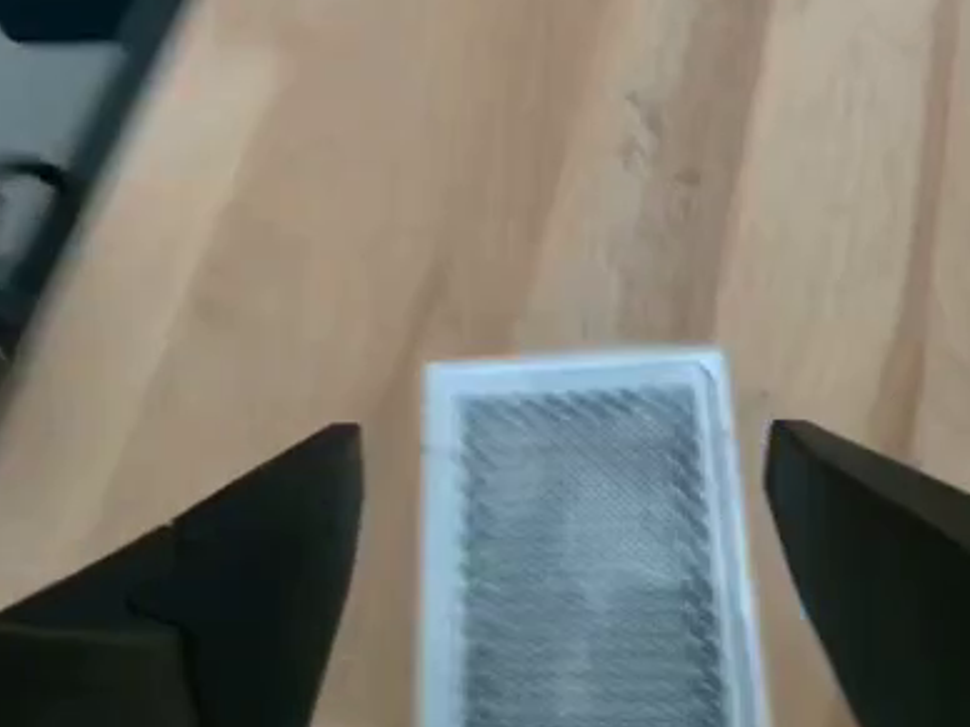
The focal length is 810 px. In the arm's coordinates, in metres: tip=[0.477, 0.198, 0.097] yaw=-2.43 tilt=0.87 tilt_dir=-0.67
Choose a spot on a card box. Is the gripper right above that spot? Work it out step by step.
Card box: pixel (596, 513)
Spot straight below the gripper: (603, 547)
Error right in the image ≈ -0.001 m
Error up in the image ≈ 0.007 m
Image right, in the arm's axes = (cos(yaw), sin(yaw)) = (cos(-2.43), sin(-2.43)) = (-0.757, -0.653)
Image up, in the arm's axes = (-sin(yaw), cos(yaw)) = (0.653, -0.757)
Move = error right × image right + error up × image up = -0.001 × (-0.757, -0.653) + 0.007 × (0.653, -0.757) = (0.005, -0.005) m
Target = tip + move = (0.477, 0.198) + (0.005, -0.005) = (0.482, 0.193) m
Length of the move = √(0.005² + (-0.005)²) = 0.007 m
Lined up (within 0.02 m)? 0.007 < 0.02, so yes
